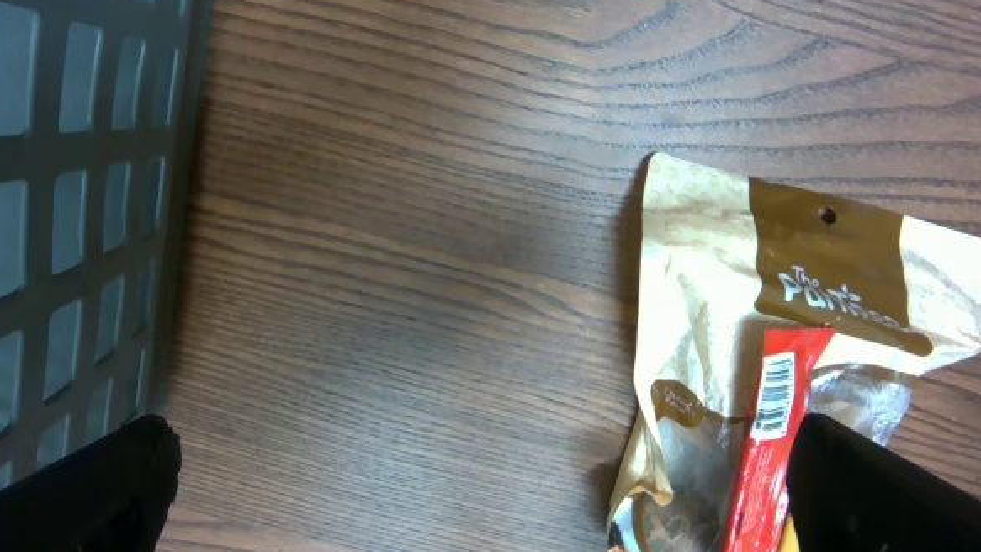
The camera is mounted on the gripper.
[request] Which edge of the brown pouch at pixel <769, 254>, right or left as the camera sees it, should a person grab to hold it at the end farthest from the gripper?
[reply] Right
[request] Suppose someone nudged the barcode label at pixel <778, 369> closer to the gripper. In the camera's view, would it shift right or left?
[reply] Left
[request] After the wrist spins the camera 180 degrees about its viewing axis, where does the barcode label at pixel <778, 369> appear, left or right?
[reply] Left
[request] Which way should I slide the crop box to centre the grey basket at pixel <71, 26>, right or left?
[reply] Left
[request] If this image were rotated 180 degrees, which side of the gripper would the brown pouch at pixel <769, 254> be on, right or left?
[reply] Left
